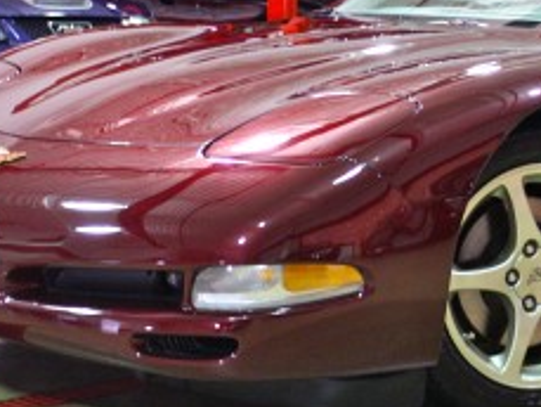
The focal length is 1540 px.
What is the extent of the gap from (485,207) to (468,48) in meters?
0.38

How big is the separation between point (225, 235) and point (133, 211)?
169 millimetres

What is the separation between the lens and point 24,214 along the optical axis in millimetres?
2671

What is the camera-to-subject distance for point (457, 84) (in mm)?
2733

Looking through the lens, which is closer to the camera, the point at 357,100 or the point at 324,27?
the point at 357,100

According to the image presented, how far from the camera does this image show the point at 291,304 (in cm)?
252

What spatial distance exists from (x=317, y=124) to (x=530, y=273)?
0.51 metres

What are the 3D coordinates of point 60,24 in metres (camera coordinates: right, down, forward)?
(-0.91, -0.78, 6.88)

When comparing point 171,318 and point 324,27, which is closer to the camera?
point 171,318

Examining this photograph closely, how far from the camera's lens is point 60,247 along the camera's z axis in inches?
103

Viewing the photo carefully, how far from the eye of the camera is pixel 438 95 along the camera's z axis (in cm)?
269

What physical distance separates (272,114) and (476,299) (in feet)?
1.64

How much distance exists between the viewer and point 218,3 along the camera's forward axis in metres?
8.55

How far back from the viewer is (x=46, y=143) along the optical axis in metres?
2.84

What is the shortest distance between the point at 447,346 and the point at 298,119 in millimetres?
479

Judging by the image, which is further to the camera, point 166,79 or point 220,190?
point 166,79

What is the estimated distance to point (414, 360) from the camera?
8.64 ft

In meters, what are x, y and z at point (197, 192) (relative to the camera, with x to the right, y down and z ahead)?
(-0.12, -0.02, 2.55)

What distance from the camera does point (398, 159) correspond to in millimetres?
2574

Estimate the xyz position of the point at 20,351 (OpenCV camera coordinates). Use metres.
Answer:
(-0.53, 0.31, 3.40)

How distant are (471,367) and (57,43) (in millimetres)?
1350
